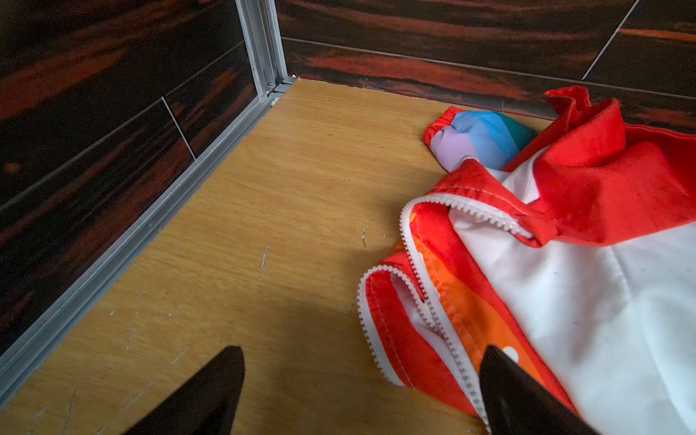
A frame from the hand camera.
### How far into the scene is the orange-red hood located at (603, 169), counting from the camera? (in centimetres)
Roughly 13.2 centimetres

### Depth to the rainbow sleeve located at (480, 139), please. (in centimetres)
Roughly 26.5 centimetres

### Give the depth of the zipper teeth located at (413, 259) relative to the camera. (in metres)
Roughly 0.174 metres

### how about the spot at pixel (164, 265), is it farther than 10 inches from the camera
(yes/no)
No

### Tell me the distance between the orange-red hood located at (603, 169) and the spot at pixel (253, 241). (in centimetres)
Roughly 24.0 centimetres

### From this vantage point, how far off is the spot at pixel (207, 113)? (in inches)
Roughly 13.1 inches

